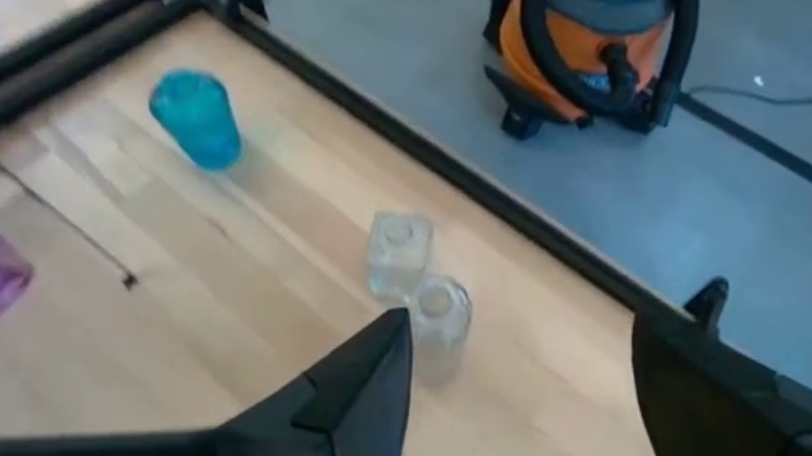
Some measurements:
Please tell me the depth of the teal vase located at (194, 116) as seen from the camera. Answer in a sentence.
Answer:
Measured from the camera, the teal vase located at (194, 116) is 48.1 centimetres away.
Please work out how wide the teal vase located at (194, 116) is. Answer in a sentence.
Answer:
The real width of the teal vase located at (194, 116) is roughly 6.8 centimetres.
